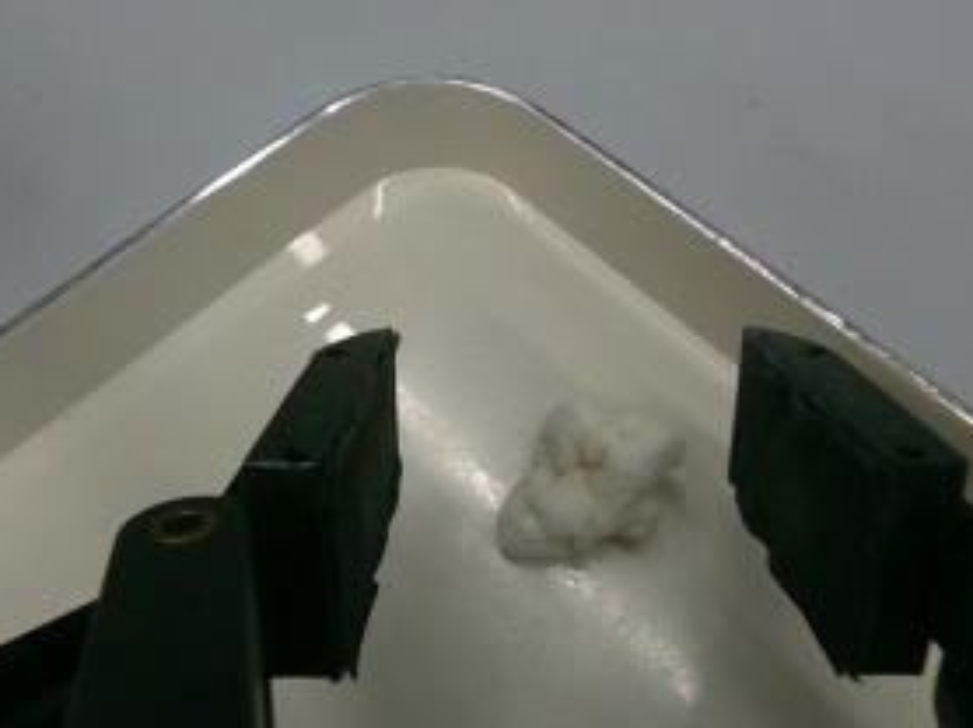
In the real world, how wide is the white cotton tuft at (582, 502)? Something like 1.9 centimeters.
